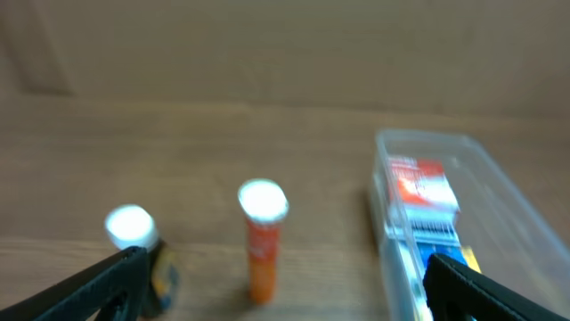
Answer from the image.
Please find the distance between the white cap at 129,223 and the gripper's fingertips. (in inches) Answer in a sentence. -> From the fingertips, the distance to the white cap at 129,223 comes to 7.0 inches.
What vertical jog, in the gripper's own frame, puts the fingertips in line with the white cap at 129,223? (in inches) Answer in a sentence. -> The gripper's vertical error to the white cap at 129,223, expressed in its own frame, is 2.7 inches down.
